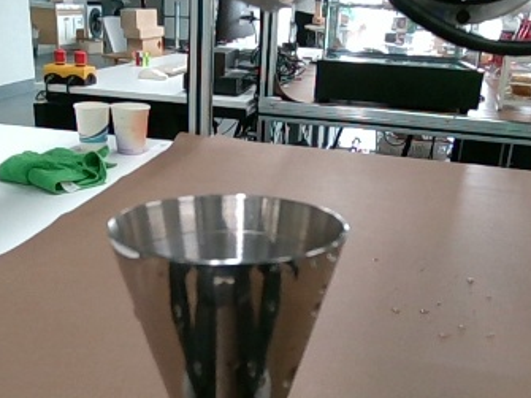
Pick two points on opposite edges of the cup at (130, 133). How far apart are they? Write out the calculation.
Physical size: about 9.0 cm
Edges: (130, 103), (130, 153)
Apparent size = 153 - 103 = 50 px
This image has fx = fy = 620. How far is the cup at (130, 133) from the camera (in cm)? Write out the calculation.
Depth = focal length * physical size / apparent size = 620 * 9.0 / 50 = 111.6 cm
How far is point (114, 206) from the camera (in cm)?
84.7
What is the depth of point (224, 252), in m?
0.142
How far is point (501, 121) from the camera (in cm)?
174.0
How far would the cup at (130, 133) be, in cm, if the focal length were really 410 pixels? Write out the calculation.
Depth = focal length * physical size / apparent size = 410 * 9.0 / 50 = 73.8 cm
